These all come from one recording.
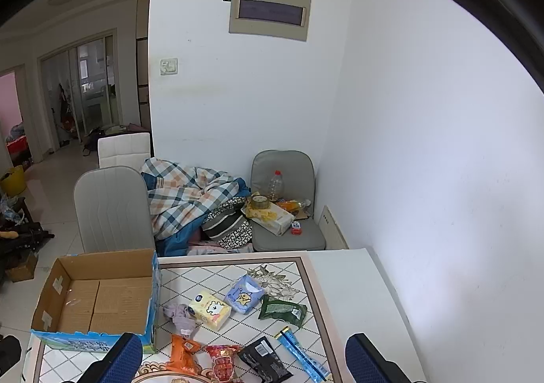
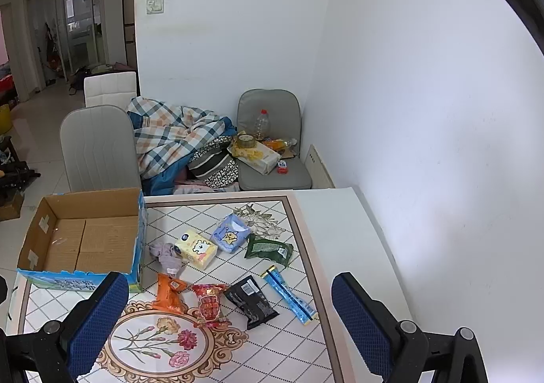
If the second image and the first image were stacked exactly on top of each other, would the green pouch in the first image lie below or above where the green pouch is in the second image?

Below

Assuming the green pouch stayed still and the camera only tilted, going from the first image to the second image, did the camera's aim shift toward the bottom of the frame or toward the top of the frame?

Toward the bottom of the frame

